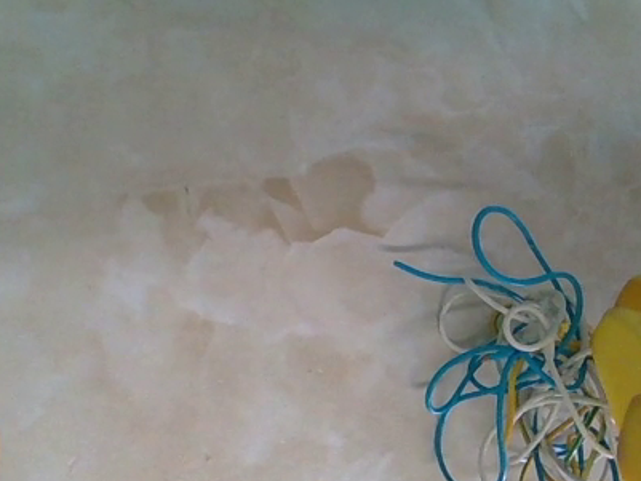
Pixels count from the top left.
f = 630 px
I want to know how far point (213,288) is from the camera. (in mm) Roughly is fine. From where the picture was taken, point (213,288) is about 183 mm away.
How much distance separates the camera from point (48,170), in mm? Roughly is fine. In this image, the depth of point (48,170) is roughly 160 mm.
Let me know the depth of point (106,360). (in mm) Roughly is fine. Point (106,360) appears at a camera distance of 169 mm.
